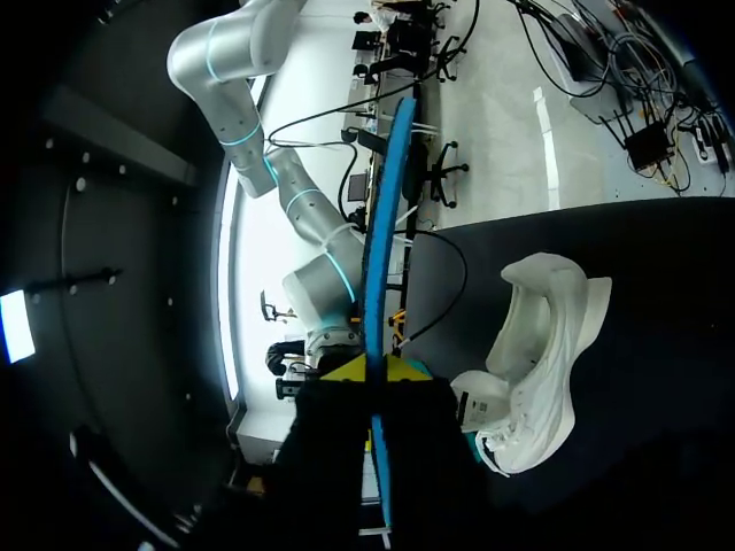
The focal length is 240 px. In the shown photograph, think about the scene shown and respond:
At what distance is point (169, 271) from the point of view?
2510mm

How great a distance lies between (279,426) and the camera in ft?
10.095

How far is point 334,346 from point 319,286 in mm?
114

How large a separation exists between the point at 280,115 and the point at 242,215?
1.654 metres

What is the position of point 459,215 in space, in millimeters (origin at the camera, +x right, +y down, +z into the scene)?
(789, -498, 2068)

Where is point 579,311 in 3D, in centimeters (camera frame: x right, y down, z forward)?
(18.8, 3.8, 15.8)

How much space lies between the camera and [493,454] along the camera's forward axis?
236 millimetres

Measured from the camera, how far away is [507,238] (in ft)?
1.167

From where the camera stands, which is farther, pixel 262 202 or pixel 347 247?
pixel 262 202

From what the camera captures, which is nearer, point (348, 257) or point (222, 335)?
point (348, 257)

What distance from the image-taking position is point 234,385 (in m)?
2.858

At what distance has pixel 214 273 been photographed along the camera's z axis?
2706 millimetres

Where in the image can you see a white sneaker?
(540, 357)

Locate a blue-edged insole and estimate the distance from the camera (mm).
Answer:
(385,230), 93 mm

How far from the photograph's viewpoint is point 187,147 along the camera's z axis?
2475mm

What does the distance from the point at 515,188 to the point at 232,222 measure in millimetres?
3495

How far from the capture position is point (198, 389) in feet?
8.942

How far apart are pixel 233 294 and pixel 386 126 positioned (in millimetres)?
3255

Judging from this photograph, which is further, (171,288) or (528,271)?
(171,288)
